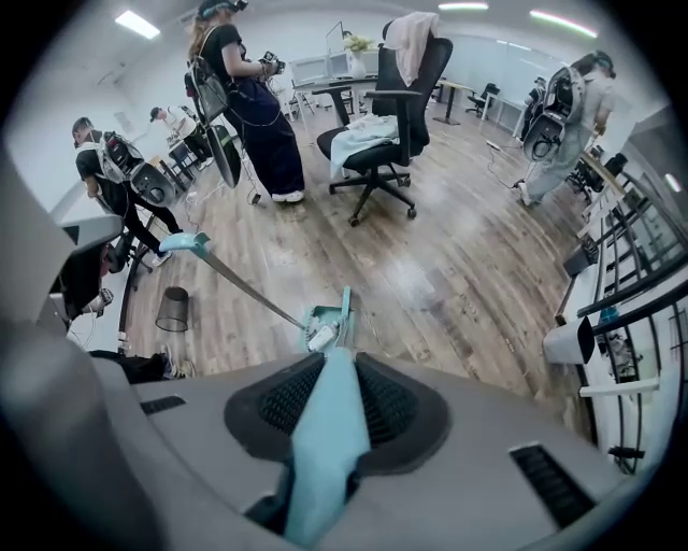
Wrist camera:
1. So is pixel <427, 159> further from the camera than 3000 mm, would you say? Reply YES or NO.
NO.
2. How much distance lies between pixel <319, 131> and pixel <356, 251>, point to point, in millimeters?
2583 mm.
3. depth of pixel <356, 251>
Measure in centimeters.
97.6 cm.
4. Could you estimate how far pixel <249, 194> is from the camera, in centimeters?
167.6 cm.
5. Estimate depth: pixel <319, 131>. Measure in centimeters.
219.7 cm.
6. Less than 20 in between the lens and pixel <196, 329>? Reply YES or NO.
NO.
